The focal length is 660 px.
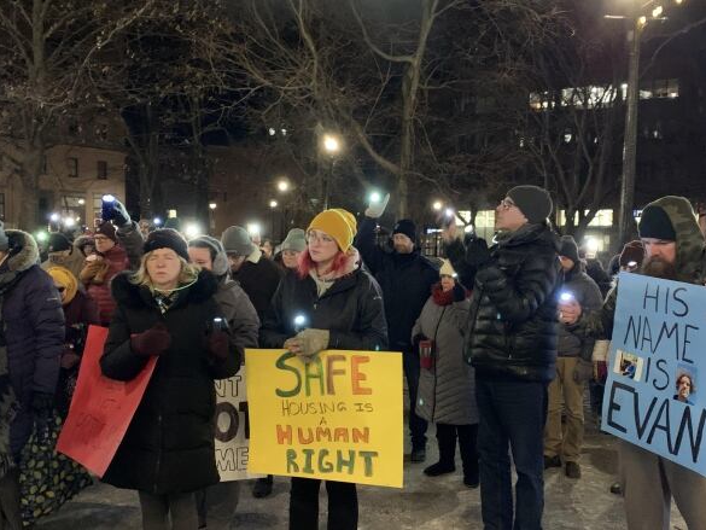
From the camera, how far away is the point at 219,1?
15.8 meters

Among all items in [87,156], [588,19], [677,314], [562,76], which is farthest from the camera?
[87,156]

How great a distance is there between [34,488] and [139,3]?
16.3 m

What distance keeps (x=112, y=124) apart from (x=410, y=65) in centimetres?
1948

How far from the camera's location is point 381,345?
398 centimetres

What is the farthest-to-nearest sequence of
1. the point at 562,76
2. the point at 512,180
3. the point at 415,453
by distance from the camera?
the point at 512,180 > the point at 562,76 > the point at 415,453

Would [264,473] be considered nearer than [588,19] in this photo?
Yes

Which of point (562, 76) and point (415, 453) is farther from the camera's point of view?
point (562, 76)

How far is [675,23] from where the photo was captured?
22.7m

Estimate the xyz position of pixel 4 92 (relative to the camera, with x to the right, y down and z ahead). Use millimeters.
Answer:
(-9319, -4616, 17832)

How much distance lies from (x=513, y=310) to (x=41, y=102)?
16.0 m

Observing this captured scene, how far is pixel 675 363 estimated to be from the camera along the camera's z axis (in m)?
3.34

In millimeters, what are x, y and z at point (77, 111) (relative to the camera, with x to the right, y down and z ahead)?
(-8207, -4576, 19852)

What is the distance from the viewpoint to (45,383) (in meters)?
4.04

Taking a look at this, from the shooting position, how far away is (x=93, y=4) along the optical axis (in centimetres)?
1761

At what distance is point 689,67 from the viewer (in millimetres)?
46659

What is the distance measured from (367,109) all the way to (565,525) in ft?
57.9

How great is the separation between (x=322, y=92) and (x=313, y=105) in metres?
1.72

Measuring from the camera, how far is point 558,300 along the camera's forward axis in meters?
4.16

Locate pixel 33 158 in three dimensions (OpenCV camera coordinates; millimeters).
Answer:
(-9365, -3113, 19521)

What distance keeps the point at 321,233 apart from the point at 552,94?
947 inches

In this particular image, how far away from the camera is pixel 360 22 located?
15.7 metres

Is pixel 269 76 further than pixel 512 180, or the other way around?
pixel 512 180
